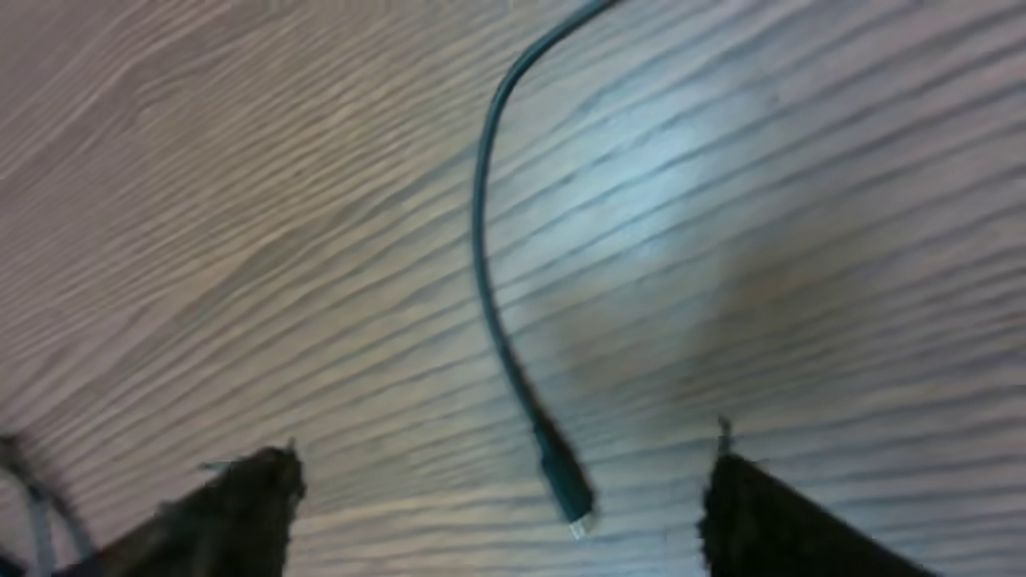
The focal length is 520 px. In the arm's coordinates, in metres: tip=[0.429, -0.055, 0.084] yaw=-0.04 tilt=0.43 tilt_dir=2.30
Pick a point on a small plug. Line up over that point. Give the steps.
Small plug: pixel (565, 484)
Going straight down, the gripper lands at: (588, 357)
Gap right in the picture ≈ -0.007 m
Gap up in the picture ≈ -0.046 m
Picture right, in the arm's axes = (cos(yaw), sin(yaw)) = (cos(-0.04), sin(-0.04)) = (0.999, -0.040)
Picture up, in the arm's axes = (-sin(yaw), cos(yaw)) = (0.040, 0.999)
Move = gap right × picture right + gap up × picture up = -0.007 × (0.999, -0.040) + (-0.046) × (0.040, 0.999) = (-0.009, -0.046) m
New position = tip + move = (0.429, -0.055) + (-0.009, -0.046) = (0.420, -0.101) m
Length of the move = √((-0.009)² + (-0.046)²) = 0.047 m
Lined up to begin with (within 0.02 m)? 0.047 ≥ 0.02, so no
